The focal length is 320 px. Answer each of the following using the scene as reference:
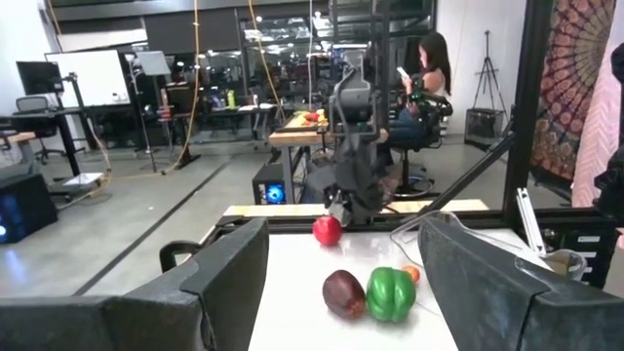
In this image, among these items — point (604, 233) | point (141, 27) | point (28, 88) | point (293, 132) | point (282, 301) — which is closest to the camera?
point (282, 301)

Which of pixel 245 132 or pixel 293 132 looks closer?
pixel 293 132

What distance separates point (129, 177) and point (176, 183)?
795 millimetres

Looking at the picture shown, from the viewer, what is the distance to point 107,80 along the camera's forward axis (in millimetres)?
3810

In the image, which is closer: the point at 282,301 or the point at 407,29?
the point at 282,301

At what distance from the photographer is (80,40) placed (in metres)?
4.380

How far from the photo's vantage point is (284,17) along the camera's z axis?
4382 millimetres

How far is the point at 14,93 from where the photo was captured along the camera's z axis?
141.19 inches

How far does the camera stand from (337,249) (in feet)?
2.397

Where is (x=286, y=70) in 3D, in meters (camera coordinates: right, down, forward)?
(-0.421, -1.557, 4.554)

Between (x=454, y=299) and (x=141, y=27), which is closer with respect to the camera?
(x=454, y=299)

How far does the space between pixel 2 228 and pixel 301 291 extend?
3.096m

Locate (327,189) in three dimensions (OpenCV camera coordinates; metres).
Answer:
(0.024, 0.022, 0.635)

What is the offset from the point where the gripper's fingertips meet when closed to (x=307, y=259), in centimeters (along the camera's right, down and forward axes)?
(-2.7, 16.1, 58.9)

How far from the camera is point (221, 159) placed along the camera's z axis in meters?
4.534

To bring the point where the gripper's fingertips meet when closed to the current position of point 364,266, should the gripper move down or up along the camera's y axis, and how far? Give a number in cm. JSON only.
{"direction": "down", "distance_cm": 16.6}

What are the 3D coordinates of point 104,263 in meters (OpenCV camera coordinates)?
(-1.459, 0.591, 2.167)

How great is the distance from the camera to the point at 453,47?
4.778m

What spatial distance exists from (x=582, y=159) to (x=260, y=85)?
3778 millimetres

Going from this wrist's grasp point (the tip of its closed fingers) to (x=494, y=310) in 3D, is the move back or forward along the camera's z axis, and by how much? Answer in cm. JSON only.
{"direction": "back", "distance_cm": 4.1}

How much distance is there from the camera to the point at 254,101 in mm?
3825

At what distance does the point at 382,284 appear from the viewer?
499 millimetres

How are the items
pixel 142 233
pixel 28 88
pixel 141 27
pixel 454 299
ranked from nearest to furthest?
pixel 454 299 < pixel 142 233 < pixel 28 88 < pixel 141 27

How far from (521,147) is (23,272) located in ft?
9.552

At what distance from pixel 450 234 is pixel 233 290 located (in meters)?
0.061

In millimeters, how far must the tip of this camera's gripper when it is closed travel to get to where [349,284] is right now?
429

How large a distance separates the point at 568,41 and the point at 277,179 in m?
3.030
